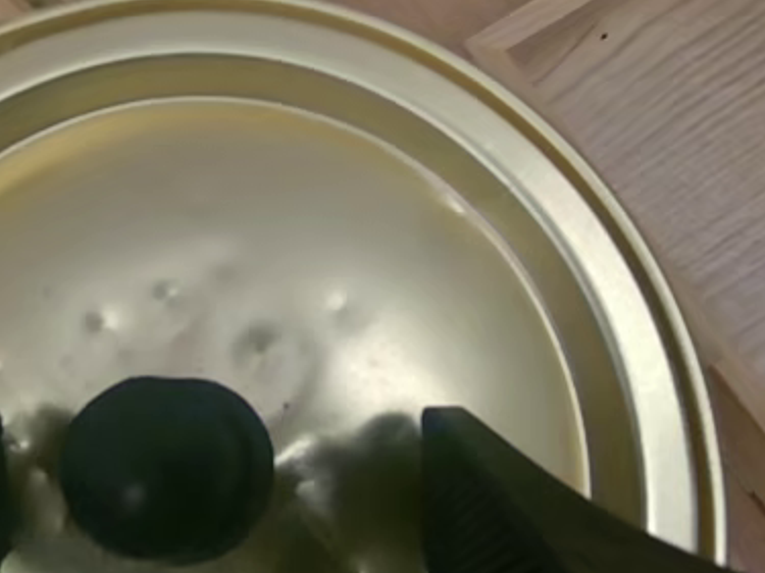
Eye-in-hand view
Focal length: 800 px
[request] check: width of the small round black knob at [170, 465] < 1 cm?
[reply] nope
